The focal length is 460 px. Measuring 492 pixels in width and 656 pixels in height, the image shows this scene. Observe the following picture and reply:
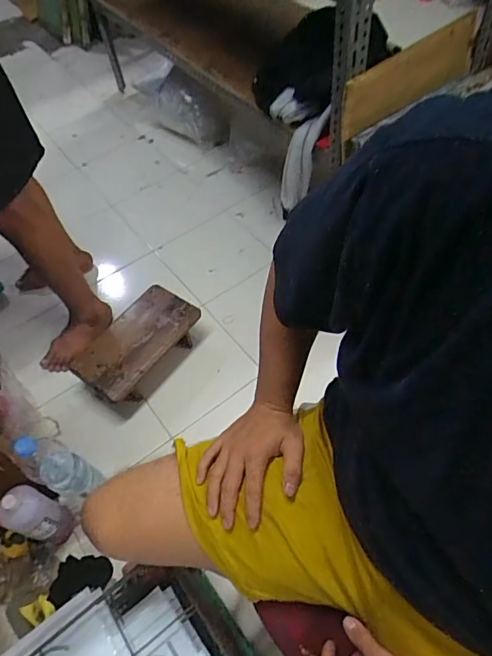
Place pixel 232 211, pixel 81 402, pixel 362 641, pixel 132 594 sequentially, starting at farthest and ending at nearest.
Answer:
1. pixel 232 211
2. pixel 81 402
3. pixel 132 594
4. pixel 362 641

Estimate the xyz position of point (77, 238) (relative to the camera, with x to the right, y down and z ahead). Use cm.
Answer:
(-58.6, -31.1, 160.1)

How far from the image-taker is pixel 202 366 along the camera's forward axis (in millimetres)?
1217

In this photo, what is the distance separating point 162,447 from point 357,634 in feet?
2.406

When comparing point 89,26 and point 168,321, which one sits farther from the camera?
point 89,26

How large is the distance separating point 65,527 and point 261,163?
1263 millimetres

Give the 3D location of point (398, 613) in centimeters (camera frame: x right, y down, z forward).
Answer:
(15.0, 28.1, 45.2)

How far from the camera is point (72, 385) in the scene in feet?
4.022

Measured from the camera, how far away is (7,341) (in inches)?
49.69

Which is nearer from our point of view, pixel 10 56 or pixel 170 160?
pixel 170 160

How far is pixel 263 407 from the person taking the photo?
566mm

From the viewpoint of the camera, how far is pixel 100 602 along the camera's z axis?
707 mm

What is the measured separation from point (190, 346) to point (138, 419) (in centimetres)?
22.7

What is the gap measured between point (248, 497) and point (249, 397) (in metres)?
0.701

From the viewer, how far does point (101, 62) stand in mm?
1950

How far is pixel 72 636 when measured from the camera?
2.221 feet

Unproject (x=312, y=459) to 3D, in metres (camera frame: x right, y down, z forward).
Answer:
(0.076, 0.151, 0.528)

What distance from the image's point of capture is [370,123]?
1.015 meters

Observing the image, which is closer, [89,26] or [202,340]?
[202,340]

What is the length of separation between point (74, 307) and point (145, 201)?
56.7 centimetres

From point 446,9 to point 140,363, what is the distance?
1.915 m

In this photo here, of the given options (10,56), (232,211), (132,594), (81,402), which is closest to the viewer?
(132,594)

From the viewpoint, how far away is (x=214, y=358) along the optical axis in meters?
1.227
